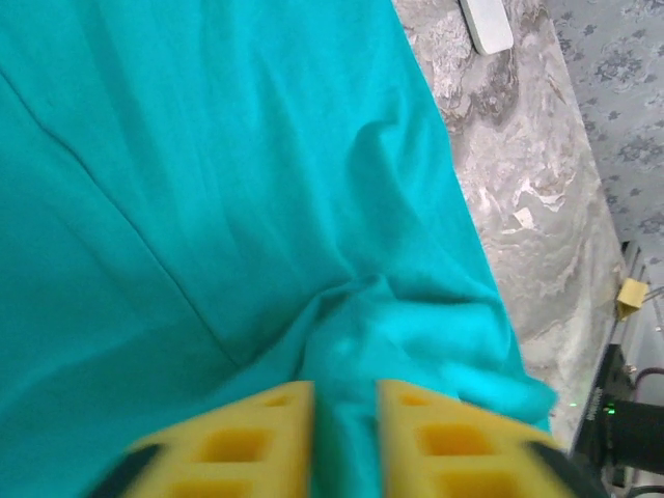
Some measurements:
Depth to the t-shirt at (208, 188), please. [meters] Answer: I'd say 0.157m.
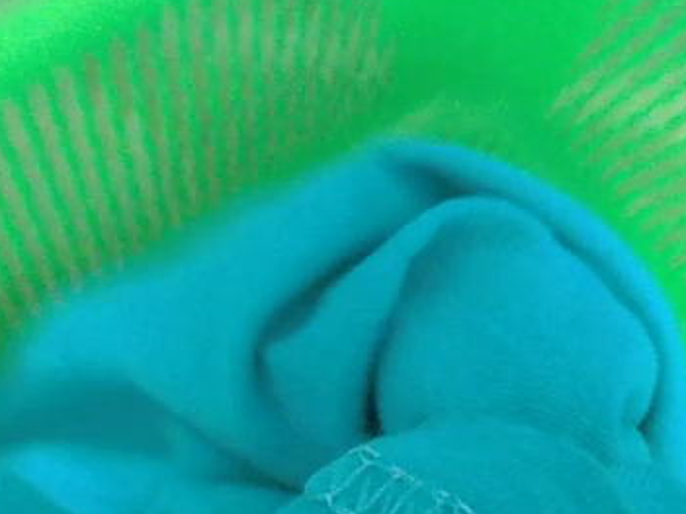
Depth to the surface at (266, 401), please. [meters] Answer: I'd say 0.197m.
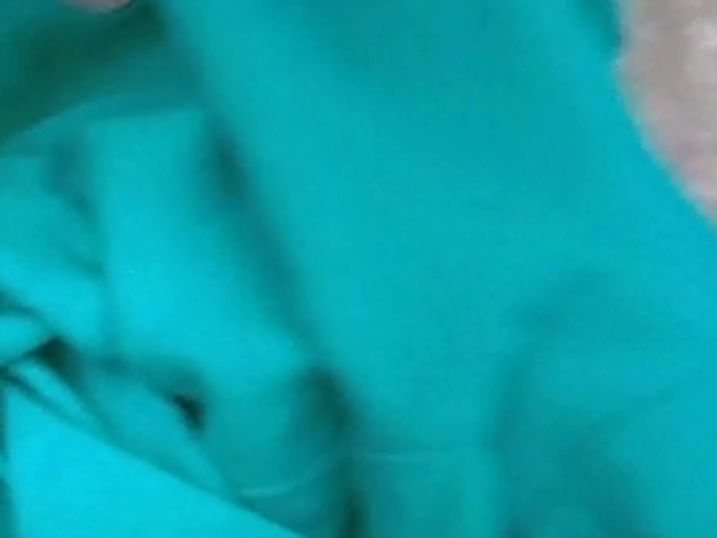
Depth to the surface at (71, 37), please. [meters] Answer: I'd say 0.209m.
